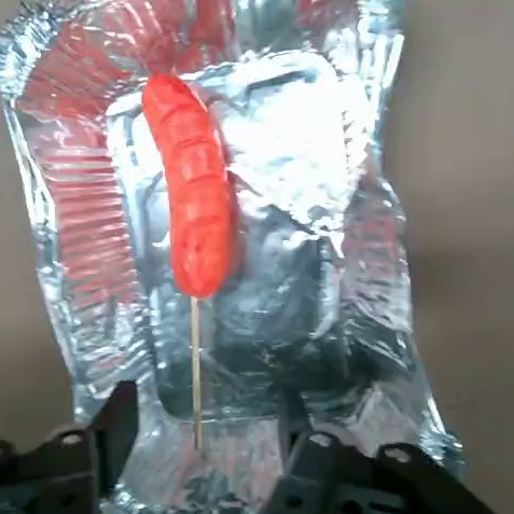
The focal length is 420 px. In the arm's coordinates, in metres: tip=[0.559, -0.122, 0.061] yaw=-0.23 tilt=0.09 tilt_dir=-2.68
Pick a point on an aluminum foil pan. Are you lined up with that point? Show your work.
Aluminum foil pan: pixel (370, 303)
Spot straight below the gripper: (225, 340)
Error right in the picture: about 0.064 m
Error up in the picture: about 0.030 m
Picture right, in the arm's axes = (cos(yaw), sin(yaw)) = (cos(-0.23), sin(-0.23)) = (0.974, -0.228)
Picture up, in the arm's axes = (-sin(yaw), cos(yaw)) = (0.228, 0.974)
Move = error right * picture right + error up * picture up = 0.064 * (0.974, -0.228) + 0.030 * (0.228, 0.974) = (0.069, 0.015) m
New position = tip + move = (0.559, -0.122) + (0.069, 0.015) = (0.628, -0.107) m
Distance to move = sqrt(0.069^2 + 0.015^2) = 0.071 m
Lined up (within 0.02 m)? 0.071 >= 0.02, so no
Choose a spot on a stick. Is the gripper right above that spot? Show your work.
Stick: pixel (195, 377)
Spot straight below the gripper: (225, 340)
Error right in the picture: about -0.016 m
Error up in the picture: about -0.020 m
Picture right, in the arm's axes = (cos(yaw), sin(yaw)) = (cos(-0.23), sin(-0.23)) = (0.974, -0.228)
Picture up, in the arm's axes = (-sin(yaw), cos(yaw)) = (0.228, 0.974)
Move = error right * picture right + error up * picture up = -0.016 * (0.974, -0.228) + (-0.020) * (0.228, 0.974) = (-0.020, -0.016) m
New position = tip + move = (0.559, -0.122) + (-0.020, -0.016) = (0.539, -0.138) m
Distance to move = sqrt((-0.020)^2 + (-0.016)^2) = 0.026 m
Lined up (within 0.02 m)? 0.026 >= 0.02, so no
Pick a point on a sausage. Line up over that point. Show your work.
Sausage: pixel (198, 206)
Spot straight below the gripper: (225, 340)
Error right in the picture: about -0.010 m
Error up in the picture: about 0.070 m
Picture right, in the arm's axes = (cos(yaw), sin(yaw)) = (cos(-0.23), sin(-0.23)) = (0.974, -0.228)
Picture up, in the arm's axes = (-sin(yaw), cos(yaw)) = (0.228, 0.974)
Move = error right * picture right + error up * picture up = -0.010 * (0.974, -0.228) + 0.070 * (0.228, 0.974) = (0.006, 0.070) m
New position = tip + move = (0.559, -0.122) + (0.006, 0.070) = (0.565, -0.052) m
Distance to move = sqrt(0.006^2 + 0.070^2) = 0.070 m
Lined up already (within 0.02 m)? 0.070 >= 0.02, so no
